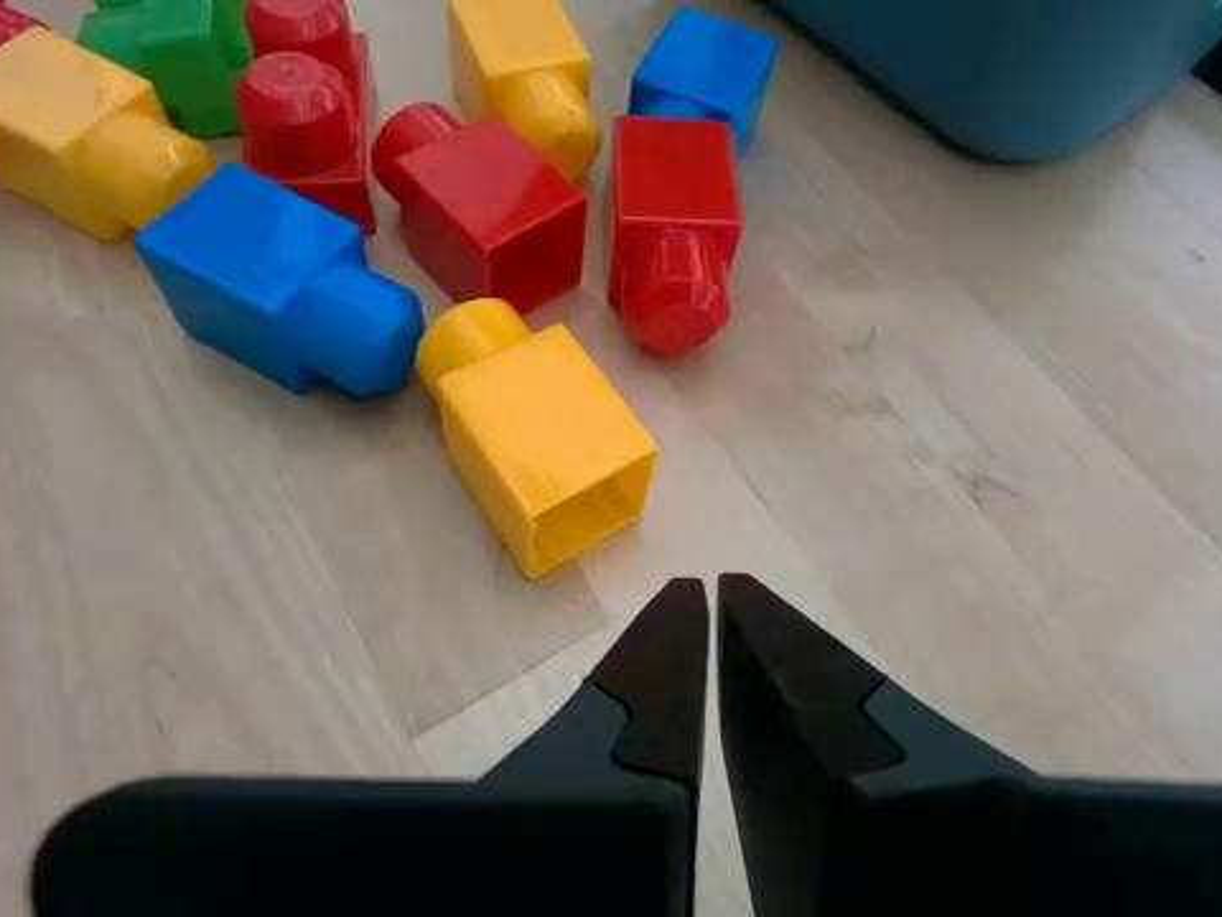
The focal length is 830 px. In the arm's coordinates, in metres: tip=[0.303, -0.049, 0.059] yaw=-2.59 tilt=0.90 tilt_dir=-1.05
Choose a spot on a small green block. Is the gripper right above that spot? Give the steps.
Small green block: pixel (174, 39)
Spot straight below the gripper: (668, 728)
Gap right in the picture ≈ -0.127 m
Gap up in the picture ≈ 0.163 m
Picture right, in the arm's axes = (cos(yaw), sin(yaw)) = (cos(-2.59), sin(-2.59)) = (-0.852, -0.524)
Picture up, in the arm's axes = (-sin(yaw), cos(yaw)) = (0.524, -0.852)
Move = gap right × picture right + gap up × picture up = -0.127 × (-0.852, -0.524) + 0.163 × (0.524, -0.852) = (0.194, -0.072) m
New position = tip + move = (0.303, -0.049) + (0.194, -0.072) = (0.497, -0.121) m
Distance to move = √(0.194² + (-0.072)²) = 0.207 m
Lined up (within 0.02 m)? 0.207 ≥ 0.02, so no
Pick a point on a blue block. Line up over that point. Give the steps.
Blue block: pixel (281, 301)
Spot straight below the gripper: (668, 728)
Gap right in the picture ≈ -0.084 m
Gap up in the picture ≈ 0.079 m
Picture right, in the arm's axes = (cos(yaw), sin(yaw)) = (cos(-2.59), sin(-2.59)) = (-0.852, -0.524)
Picture up, in the arm's axes = (-sin(yaw), cos(yaw)) = (0.524, -0.852)
Move = gap right × picture right + gap up × picture up = -0.084 × (-0.852, -0.524) + 0.079 × (0.524, -0.852) = (0.113, -0.023) m
New position = tip + move = (0.303, -0.049) + (0.113, -0.023) = (0.416, -0.072) m
Distance to move = √(0.113² + (-0.023)²) = 0.115 m
Lined up before the move (within 0.02 m)? 0.115 ≥ 0.02, so no
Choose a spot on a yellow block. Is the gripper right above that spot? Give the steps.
Yellow block: pixel (518, 52)
Spot straight below the gripper: (668, 728)
Gap right in the picture ≈ -0.040 m
Gap up in the picture ≈ 0.170 m
Picture right, in the arm's axes = (cos(yaw), sin(yaw)) = (cos(-2.59), sin(-2.59)) = (-0.852, -0.524)
Picture up, in the arm's axes = (-sin(yaw), cos(yaw)) = (0.524, -0.852)
Move = gap right × picture right + gap up × picture up = -0.040 × (-0.852, -0.524) + 0.170 × (0.524, -0.852) = (0.123, -0.124) m
New position = tip + move = (0.303, -0.049) + (0.123, -0.124) = (0.426, -0.173) m
Distance to move = √(0.123² + (-0.124)²) = 0.175 m
Lined up (within 0.02 m)? 0.175 ≥ 0.02, so no
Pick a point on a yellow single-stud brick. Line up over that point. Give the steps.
Yellow single-stud brick: pixel (54, 113)
Spot straight below the gripper: (668, 728)
Gap right in the picture ≈ -0.147 m
Gap up in the picture ≈ 0.131 m
Picture right, in the arm's axes = (cos(yaw), sin(yaw)) = (cos(-2.59), sin(-2.59)) = (-0.852, -0.524)
Picture up, in the arm's axes = (-sin(yaw), cos(yaw)) = (0.524, -0.852)
Move = gap right × picture right + gap up × picture up = -0.147 × (-0.852, -0.524) + 0.131 × (0.524, -0.852) = (0.194, -0.035) m
New position = tip + move = (0.303, -0.049) + (0.194, -0.035) = (0.497, -0.084) m
Distance to move = √(0.194² + (-0.035)²) = 0.197 m
Lined up before the move (within 0.02 m)? 0.197 ≥ 0.02, so no
